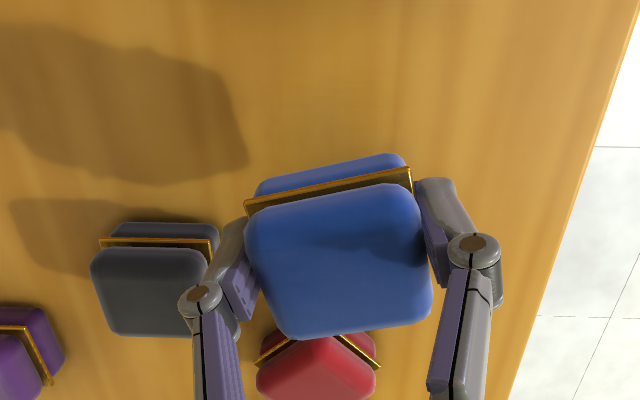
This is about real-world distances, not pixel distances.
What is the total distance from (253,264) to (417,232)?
0.156ft

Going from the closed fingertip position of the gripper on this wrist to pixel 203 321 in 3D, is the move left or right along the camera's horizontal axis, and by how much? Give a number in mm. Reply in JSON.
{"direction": "left", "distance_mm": 34}

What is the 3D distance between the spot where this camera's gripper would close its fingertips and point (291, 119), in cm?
6.9

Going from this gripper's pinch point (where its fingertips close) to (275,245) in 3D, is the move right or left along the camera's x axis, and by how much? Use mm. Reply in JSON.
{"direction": "left", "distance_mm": 18}

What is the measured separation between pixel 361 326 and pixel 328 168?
0.166 ft

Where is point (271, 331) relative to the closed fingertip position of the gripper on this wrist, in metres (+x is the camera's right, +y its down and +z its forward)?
(-0.034, 0.065, 0.111)

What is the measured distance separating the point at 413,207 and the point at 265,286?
4.9 cm

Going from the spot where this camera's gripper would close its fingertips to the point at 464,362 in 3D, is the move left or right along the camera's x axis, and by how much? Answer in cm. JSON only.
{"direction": "right", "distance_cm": 2.0}

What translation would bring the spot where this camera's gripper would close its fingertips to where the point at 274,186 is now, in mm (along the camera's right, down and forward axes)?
(-20, -17, 3)

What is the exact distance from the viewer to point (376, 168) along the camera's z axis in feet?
0.41

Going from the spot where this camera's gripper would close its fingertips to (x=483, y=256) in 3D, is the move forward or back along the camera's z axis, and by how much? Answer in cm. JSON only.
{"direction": "back", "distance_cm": 3.7}

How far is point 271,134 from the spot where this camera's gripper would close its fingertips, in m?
0.07

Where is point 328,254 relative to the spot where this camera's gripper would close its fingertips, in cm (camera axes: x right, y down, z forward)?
(-0.3, 0.3, -1.7)

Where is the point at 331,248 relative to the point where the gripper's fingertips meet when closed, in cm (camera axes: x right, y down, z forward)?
(-0.2, 0.1, -1.8)

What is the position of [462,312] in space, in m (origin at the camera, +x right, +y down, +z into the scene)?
(0.028, 0.022, 0.081)

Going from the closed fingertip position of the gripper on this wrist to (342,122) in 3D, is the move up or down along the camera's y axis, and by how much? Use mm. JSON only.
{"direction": "up", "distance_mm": 46}

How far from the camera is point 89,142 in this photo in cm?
18.6

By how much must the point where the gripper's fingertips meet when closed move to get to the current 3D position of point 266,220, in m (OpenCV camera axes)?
(-0.020, -0.006, -0.014)

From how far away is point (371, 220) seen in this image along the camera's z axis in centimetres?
10.7

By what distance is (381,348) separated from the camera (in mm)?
242
